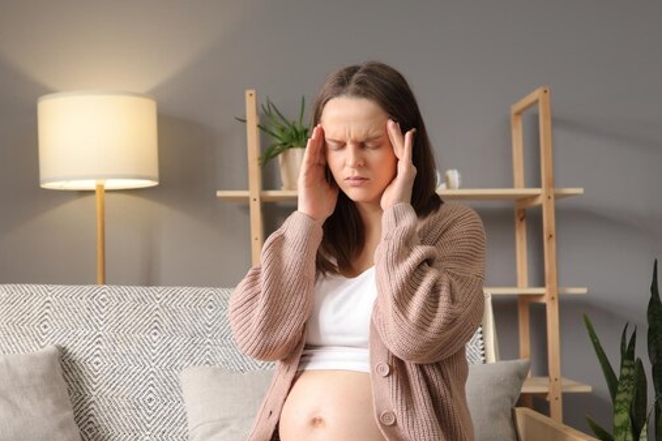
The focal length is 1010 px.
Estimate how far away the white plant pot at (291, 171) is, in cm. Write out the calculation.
Edge pixels: (293, 147), (284, 190)
Real span ≈ 14.6 cm
Apparent span = √((293 − 284)² + (190 − 147)²) = 44 px
Distance = focal length × real span ÷ apparent span = 1010 × 14.6 ÷ 44 = 335.1 cm
